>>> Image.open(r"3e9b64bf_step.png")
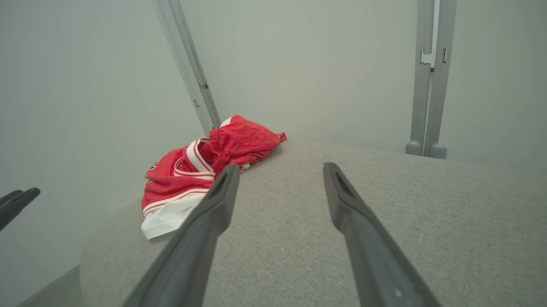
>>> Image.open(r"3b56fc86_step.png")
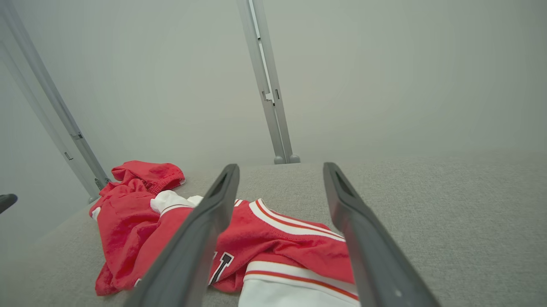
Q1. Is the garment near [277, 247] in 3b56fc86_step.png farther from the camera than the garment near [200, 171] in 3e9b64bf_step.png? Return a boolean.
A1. False

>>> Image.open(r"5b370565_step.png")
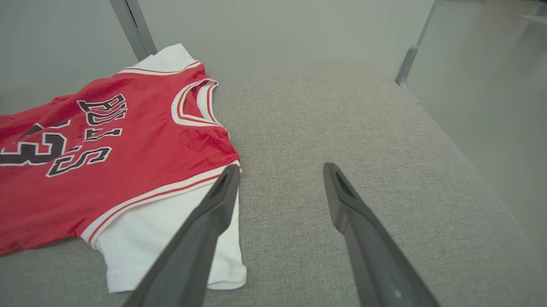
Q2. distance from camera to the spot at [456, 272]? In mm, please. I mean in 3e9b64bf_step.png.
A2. 186 millimeters

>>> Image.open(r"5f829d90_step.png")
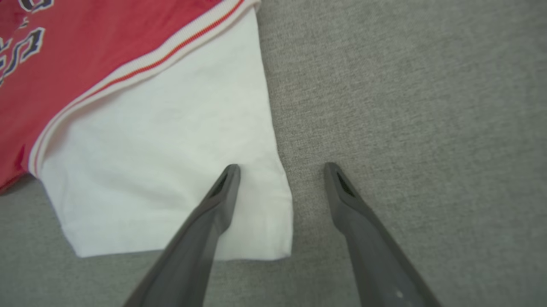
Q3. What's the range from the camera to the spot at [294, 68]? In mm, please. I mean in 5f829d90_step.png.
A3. 104 millimeters

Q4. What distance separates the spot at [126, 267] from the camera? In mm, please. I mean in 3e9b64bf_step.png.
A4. 306 millimeters

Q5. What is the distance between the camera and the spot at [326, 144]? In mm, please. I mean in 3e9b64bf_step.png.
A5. 486 millimeters

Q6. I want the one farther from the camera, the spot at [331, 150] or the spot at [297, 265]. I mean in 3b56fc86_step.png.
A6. The spot at [331, 150]

